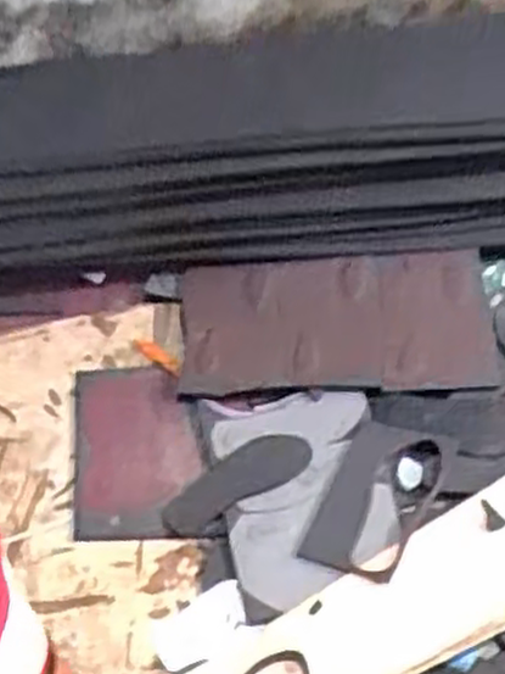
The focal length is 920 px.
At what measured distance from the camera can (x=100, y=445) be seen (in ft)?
5.039

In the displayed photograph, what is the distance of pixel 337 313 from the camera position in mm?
1561

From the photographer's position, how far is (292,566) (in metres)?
1.337

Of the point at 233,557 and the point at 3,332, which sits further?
the point at 3,332

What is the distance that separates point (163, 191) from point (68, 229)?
0.192 meters

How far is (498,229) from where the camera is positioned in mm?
1574

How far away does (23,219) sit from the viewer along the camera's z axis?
167.8 centimetres

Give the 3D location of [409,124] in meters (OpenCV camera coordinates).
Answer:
(0.248, -0.326, 1.540)

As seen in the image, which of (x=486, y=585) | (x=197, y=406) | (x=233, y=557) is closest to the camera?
(x=486, y=585)

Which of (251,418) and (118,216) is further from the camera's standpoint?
(118,216)

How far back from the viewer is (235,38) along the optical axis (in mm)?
1737

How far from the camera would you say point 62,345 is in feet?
5.518

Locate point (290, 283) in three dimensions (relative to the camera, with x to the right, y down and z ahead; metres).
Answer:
(0.064, -0.086, 1.611)

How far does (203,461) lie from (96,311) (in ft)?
1.314

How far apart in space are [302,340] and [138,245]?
1.165ft

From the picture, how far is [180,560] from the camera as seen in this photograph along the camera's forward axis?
55.03 inches

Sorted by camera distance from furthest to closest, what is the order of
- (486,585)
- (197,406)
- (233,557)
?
1. (197,406)
2. (233,557)
3. (486,585)

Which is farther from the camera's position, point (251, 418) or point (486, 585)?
point (251, 418)

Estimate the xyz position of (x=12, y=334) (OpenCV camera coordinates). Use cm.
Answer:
(-44.0, 0.0, 170.0)

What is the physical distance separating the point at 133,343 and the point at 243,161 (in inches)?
14.06

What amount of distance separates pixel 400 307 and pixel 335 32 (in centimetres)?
45.7

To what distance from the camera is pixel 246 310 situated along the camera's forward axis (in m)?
1.608

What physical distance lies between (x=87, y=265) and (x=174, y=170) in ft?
0.814
